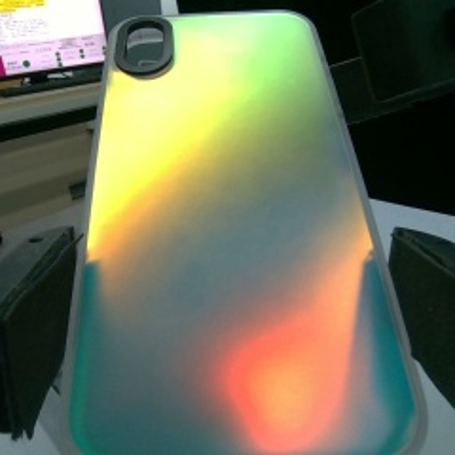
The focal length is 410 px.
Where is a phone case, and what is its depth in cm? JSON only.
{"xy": [239, 355], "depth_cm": 7.8}
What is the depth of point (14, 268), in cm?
7.8
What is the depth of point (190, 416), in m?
0.074
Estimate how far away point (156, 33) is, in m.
0.134
